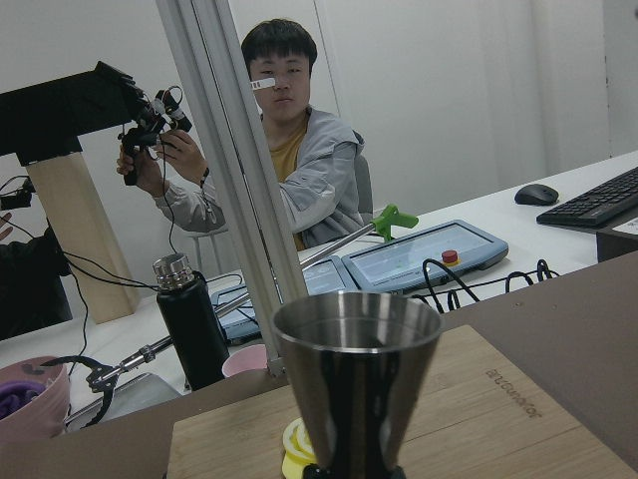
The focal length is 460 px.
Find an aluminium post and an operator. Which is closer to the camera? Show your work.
Aluminium post: at (239, 170), depth ≈ 45.8 cm
Operator: at (289, 151), depth ≈ 130.7 cm
Compare the depths: 45.8 < 130.7
Closer: aluminium post
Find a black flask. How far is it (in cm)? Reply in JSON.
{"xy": [188, 319], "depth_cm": 65.1}
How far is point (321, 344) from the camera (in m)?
0.15
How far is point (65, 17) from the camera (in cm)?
204.6
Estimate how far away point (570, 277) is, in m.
0.58
